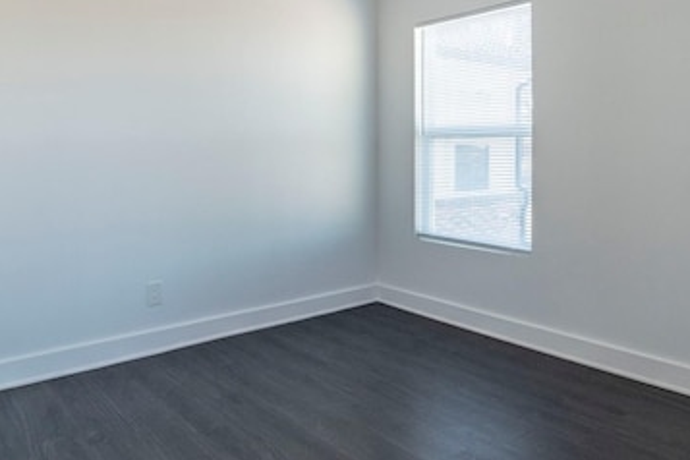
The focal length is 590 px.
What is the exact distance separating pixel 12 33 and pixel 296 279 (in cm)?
232

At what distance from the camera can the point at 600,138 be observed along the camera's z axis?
323 cm

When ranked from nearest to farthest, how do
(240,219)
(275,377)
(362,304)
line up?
(275,377) < (240,219) < (362,304)

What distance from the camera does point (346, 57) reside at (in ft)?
14.2

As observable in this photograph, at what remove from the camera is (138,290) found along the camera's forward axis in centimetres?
348

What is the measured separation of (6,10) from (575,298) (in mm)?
3422

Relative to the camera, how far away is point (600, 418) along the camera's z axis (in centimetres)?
276

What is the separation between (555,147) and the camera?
135 inches

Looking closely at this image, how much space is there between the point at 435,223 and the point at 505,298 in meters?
0.76

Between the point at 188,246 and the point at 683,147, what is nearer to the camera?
the point at 683,147

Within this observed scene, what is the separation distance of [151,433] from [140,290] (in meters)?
1.08

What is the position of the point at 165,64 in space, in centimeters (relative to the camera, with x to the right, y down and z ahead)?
(-108, -99, 342)

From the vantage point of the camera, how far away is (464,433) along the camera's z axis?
2.63 meters

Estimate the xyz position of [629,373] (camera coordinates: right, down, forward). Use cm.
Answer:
(149, 74, 322)

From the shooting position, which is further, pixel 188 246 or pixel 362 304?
pixel 362 304

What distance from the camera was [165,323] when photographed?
11.8 feet

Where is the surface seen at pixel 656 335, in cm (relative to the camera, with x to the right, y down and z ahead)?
(159, 52, 312)

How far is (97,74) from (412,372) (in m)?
2.38

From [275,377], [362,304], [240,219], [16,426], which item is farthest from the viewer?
[362,304]

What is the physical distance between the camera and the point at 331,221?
437 cm

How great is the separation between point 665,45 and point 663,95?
0.25 metres

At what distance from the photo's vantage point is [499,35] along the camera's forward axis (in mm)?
3701

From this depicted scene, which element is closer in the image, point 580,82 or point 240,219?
point 580,82
